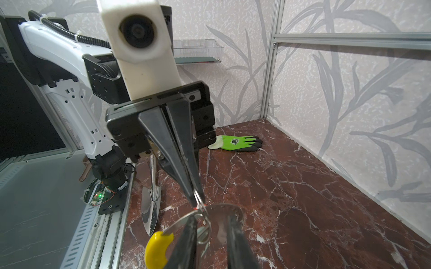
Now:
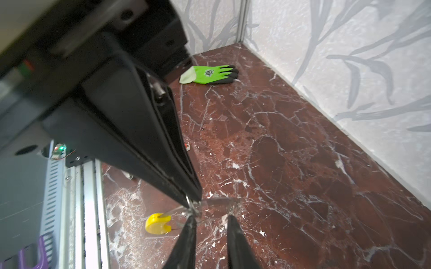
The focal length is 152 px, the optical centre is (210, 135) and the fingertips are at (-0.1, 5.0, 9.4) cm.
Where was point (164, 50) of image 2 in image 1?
[201, 122]
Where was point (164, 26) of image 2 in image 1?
[203, 106]
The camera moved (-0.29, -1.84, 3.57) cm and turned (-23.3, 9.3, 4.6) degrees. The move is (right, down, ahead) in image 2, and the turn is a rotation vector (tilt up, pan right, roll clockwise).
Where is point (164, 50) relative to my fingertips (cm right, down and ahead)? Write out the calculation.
In image 1: (201, 122)
Lens distortion: small
Corrected for the turn = (201, 122) rotated by (23.3, -9.3, -4.6) degrees = (169, 54)
Shift in x = 169 - 164 = 5 px, too small to triangulate
Depth by eye ~ 9.3 cm
Right of the camera ~ -2.8 cm
Down from the camera ~ -4.9 cm
Offset = (right, down, depth) - fingertips = (-2.8, -4.9, 9.3) - (-0.1, 5.0, 9.4) = (-2.7, -9.9, -0.1) cm
Is that point where the fingertips would close? no
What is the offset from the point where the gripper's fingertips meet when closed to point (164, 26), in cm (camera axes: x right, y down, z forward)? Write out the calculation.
In image 1: (203, 106)
Lens distortion: small, but non-square pixels can throw off triangulation
Depth by eye ~ 7.7 cm
Right of the camera ~ -2.3 cm
Down from the camera ~ -5.2 cm
Offset = (right, down, depth) - fingertips = (-2.3, -5.2, 7.7) - (-0.1, 5.0, 9.4) = (-2.2, -10.2, -1.7) cm
Is that point where the fingertips would close? no
